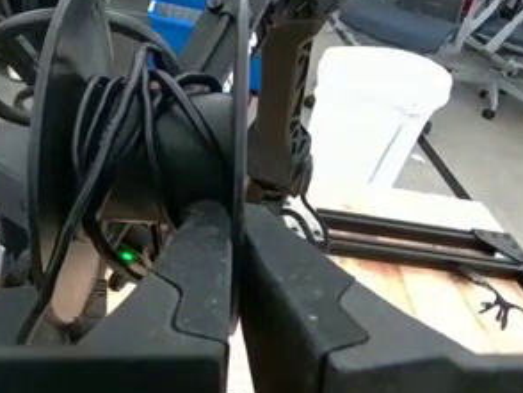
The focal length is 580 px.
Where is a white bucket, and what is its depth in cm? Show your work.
Position in the image: (383, 88)
Edges: (312, 118), (418, 134)
Size in pixels = sqrt((418 - 312)**2 + (134 - 118)**2) = 107 px
Physical size ~ 35.0 cm
Distance from the camera = focal length * physical size / size in pixels = 580 * 35.0 / 107 = 189.7 cm
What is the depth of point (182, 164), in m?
0.119
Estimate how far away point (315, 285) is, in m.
0.072
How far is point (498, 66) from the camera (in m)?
3.565
